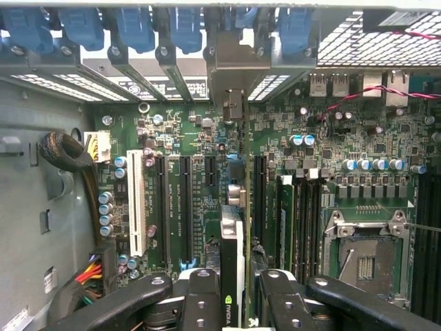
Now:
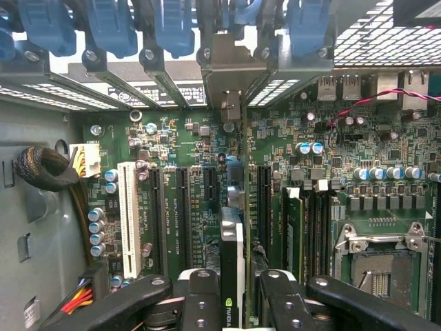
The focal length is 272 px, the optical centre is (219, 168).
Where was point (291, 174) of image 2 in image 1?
[285, 164]
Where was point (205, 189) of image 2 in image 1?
[206, 176]
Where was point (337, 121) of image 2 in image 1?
[327, 115]
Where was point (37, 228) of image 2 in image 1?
[55, 205]
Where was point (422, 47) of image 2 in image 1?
[398, 49]
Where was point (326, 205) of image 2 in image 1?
[317, 192]
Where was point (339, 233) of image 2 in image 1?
[328, 219]
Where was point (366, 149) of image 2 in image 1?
[354, 142]
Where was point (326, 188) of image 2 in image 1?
[316, 176]
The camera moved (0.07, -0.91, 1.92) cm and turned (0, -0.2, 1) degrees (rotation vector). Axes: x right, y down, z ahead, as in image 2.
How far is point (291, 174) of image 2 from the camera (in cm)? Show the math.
In image 1: (285, 164)
Lens distortion: small
Without the rotation = (285, 164) rotated by (0, 0.2, -1) degrees = (286, 163)
Disparity in y = 163 − 174 = -11 px
Pixels from centre = 163 − 168 = -5 px
Depth = (focal length × move down − pixels from centre × move ahead) ÷ disparity = (272 × (-0.91) − (-5) × 1.92) ÷ (-11) = (-247.52 − (-9.6)) ÷ (-11) = -237.92 ÷ (-11) = 21.6 cm
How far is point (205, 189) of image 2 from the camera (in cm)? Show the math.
In image 1: (206, 176)
Lens distortion: small
Without the rotation = (206, 176) rotated by (0, 0.2, -1) degrees = (207, 176)
Disparity in y = 176 − 189 = -13 px
Pixels from centre = 176 − 168 = 8 px
Depth = (focal length × move down − pixels from centre × move ahead) ÷ disparity = (272 × (-0.91) − 8 × 1.92) ÷ (-13) = (-247.52 − 15.36) ÷ (-13) = -262.88 ÷ (-13) = 20.2 cm
